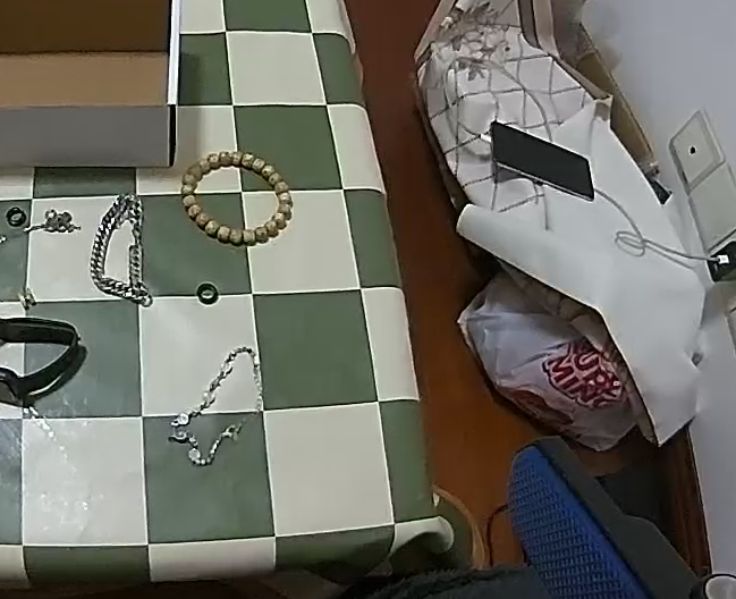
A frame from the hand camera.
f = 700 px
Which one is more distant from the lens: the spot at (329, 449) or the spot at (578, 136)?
It's the spot at (578, 136).
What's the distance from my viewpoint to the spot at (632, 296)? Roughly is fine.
Depth: 78 cm.
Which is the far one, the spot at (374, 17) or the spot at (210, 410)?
Probably the spot at (374, 17).
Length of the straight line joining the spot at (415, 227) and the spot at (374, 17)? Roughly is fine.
~45 cm
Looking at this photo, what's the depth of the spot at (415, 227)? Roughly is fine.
About 107 cm from the camera.
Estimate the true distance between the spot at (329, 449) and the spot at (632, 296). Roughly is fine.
Roughly 49 cm in a straight line.
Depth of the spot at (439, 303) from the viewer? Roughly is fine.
The depth is 103 cm.
